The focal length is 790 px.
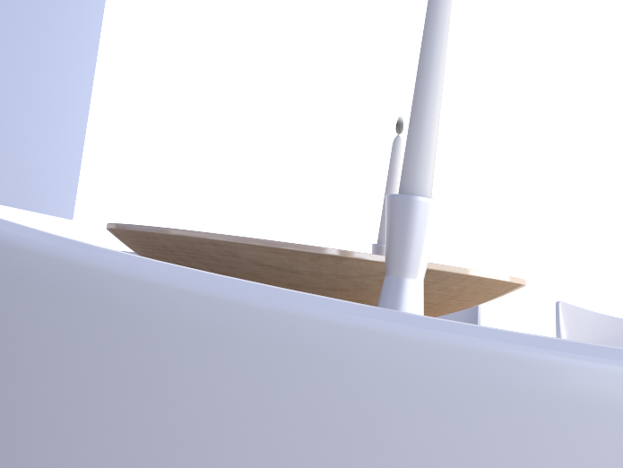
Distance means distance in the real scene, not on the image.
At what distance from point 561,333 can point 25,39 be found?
2.20 metres

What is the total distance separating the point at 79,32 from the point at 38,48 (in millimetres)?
408

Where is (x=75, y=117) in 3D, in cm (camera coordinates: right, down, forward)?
(-104, -52, 347)

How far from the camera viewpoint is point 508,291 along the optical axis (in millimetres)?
869

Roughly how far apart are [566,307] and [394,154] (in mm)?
579

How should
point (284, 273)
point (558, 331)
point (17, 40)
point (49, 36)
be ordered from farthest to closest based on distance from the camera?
1. point (49, 36)
2. point (17, 40)
3. point (558, 331)
4. point (284, 273)

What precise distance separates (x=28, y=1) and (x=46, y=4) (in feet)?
0.52

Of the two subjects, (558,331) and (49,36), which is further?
(49,36)

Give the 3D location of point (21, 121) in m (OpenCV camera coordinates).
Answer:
(-1.09, -0.42, 2.95)

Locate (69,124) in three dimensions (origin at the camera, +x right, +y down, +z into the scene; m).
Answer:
(-1.05, -0.48, 3.41)

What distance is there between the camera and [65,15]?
10.6 ft

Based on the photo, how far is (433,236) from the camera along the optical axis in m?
0.57

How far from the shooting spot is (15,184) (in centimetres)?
296

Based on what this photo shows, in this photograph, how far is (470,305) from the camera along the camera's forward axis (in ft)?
2.85

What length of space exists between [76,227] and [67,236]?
7cm

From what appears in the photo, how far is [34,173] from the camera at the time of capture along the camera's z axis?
10.2 feet

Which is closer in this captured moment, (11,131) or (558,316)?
(558,316)

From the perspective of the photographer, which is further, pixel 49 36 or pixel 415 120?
pixel 49 36

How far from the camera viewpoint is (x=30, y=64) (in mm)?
2960

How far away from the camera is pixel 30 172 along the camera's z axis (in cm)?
308

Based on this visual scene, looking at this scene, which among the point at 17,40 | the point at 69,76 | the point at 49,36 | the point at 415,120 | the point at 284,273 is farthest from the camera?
the point at 69,76

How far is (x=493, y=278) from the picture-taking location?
79cm

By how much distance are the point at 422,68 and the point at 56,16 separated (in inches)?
113
